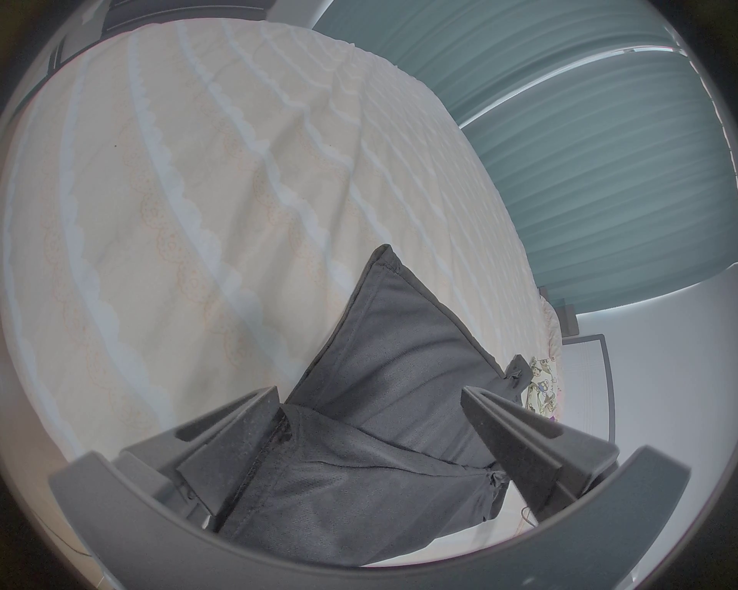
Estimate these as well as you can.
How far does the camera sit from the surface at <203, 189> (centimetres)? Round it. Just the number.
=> 10
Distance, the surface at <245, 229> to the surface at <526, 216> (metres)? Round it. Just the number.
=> 1.67
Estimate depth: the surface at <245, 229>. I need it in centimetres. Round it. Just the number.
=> 12
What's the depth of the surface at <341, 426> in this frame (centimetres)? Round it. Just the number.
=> 12
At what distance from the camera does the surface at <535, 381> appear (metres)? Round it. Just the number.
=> 0.51
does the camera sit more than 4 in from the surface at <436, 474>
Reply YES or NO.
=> YES.
